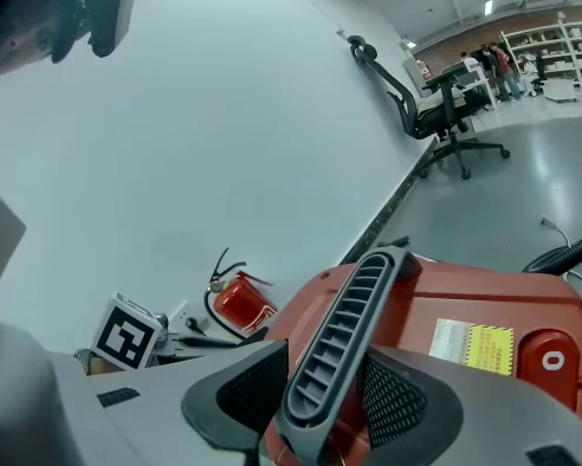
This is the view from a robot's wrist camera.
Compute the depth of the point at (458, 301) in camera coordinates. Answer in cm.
7.5 centimeters, roughly.
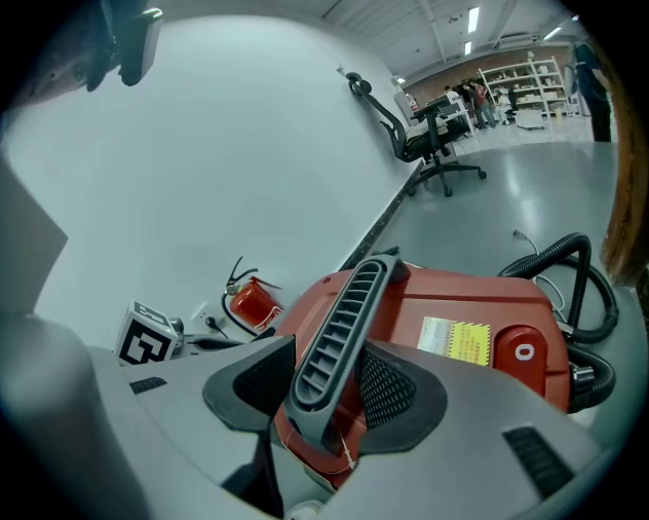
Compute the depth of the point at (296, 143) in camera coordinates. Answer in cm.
65.8 centimeters, roughly.
